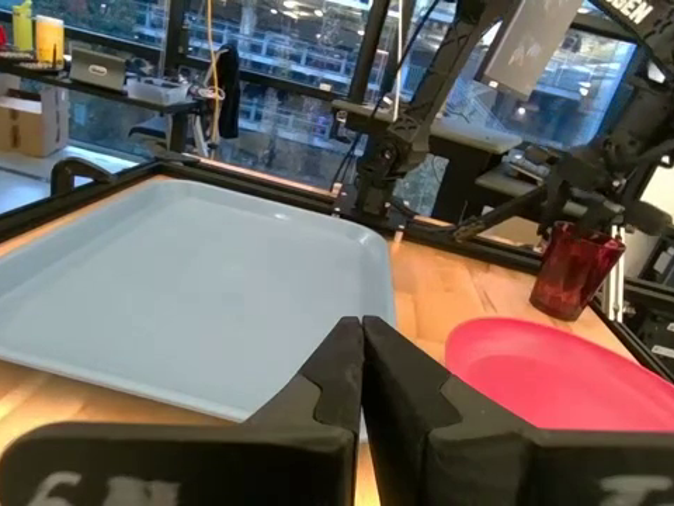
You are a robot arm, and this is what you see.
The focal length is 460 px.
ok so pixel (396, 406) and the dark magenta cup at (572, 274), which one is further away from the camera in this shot The dark magenta cup at (572, 274) sits farther back.
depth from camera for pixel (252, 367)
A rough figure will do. The camera is 374 millimetres from pixel (252, 367).
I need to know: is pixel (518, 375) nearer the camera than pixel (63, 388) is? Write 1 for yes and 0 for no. 0
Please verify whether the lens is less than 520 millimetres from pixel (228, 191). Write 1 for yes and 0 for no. 0
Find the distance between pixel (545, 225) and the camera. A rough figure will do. It's about 640 millimetres away.
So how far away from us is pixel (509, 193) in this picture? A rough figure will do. Roughly 1142 millimetres.
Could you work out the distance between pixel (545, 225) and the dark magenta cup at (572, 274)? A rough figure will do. Best guess: 76 millimetres.
